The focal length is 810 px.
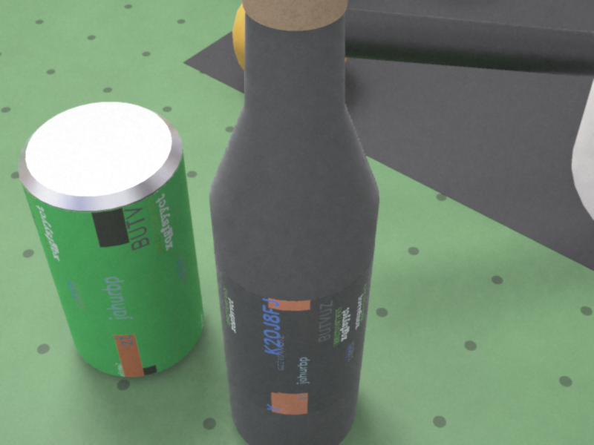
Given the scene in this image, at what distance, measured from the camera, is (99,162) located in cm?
32.0

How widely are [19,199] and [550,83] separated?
0.360 meters

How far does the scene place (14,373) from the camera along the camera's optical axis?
0.395 metres

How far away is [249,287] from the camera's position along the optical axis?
0.282 m

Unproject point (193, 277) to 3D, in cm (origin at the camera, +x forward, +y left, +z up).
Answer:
(37.4, 4.8, -2.5)

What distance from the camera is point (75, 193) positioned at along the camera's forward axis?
307 mm

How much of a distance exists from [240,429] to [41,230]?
0.126 m

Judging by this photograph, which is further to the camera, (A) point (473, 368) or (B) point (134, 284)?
(A) point (473, 368)

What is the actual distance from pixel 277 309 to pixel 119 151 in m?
0.096

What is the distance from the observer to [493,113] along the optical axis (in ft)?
1.762

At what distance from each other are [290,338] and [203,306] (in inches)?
5.35

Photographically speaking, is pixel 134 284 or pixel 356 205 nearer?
pixel 356 205

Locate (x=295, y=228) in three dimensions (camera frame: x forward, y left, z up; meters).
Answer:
(0.259, 0.001, -0.002)

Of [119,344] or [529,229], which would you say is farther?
[529,229]

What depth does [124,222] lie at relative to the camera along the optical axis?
31.5 centimetres

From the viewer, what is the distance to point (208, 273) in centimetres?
44.0

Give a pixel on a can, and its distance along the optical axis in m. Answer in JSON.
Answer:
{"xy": [117, 234], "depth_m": 0.318}

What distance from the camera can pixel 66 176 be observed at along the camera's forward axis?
314mm
